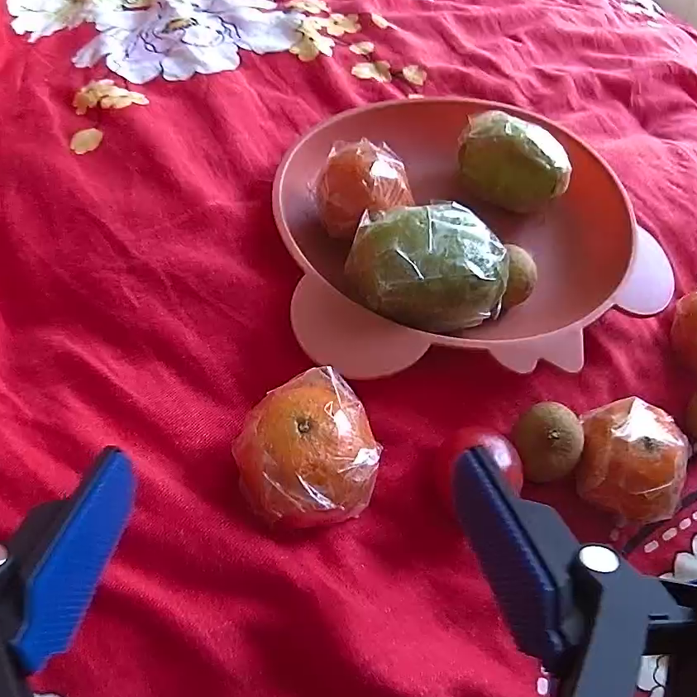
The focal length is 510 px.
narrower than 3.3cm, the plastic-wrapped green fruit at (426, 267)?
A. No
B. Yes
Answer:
A
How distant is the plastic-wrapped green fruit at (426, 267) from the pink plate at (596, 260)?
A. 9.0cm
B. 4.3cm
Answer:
A
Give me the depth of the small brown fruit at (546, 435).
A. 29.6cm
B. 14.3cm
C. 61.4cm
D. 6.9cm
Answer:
B
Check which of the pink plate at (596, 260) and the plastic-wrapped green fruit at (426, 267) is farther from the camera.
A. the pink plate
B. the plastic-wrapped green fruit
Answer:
A
